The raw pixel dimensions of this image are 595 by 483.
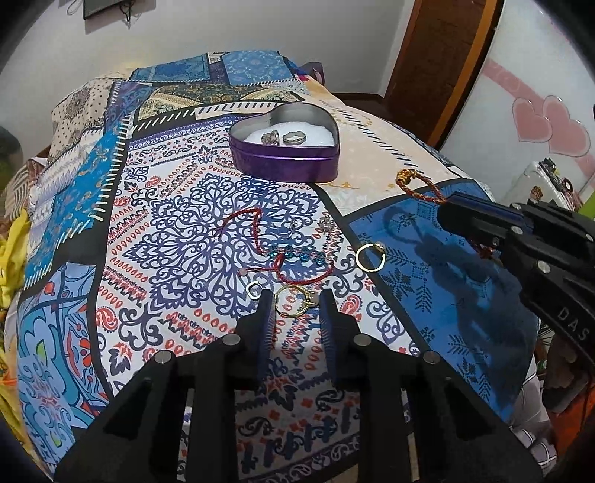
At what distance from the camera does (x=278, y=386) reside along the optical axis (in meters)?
0.093

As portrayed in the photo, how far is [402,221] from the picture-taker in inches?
6.17

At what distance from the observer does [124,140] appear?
19.2cm

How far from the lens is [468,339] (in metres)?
0.101

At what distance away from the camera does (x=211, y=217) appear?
0.512 ft

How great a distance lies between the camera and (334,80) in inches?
60.10

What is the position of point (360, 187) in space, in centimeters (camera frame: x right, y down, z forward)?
(5.1, -4.2, 17.8)

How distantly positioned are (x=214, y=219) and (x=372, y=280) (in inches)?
4.51

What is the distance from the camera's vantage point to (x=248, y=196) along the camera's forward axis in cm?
16.9

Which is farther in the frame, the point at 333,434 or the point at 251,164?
the point at 251,164

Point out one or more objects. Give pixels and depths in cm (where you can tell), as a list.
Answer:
- purple heart-shaped tin (286,163): 17.1 cm
- patterned bedspread (178,230): 14.7 cm
- gold ring (294,302)

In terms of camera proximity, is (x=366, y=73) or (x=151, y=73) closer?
(x=151, y=73)

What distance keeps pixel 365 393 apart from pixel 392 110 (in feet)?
7.528

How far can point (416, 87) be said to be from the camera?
141.9 cm

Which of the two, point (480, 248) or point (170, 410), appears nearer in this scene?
point (170, 410)

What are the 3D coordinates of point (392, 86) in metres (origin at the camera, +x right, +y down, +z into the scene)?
(0.868, -1.406, 1.625)

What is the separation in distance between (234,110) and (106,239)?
0.210 m

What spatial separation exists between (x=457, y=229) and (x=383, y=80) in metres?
2.301
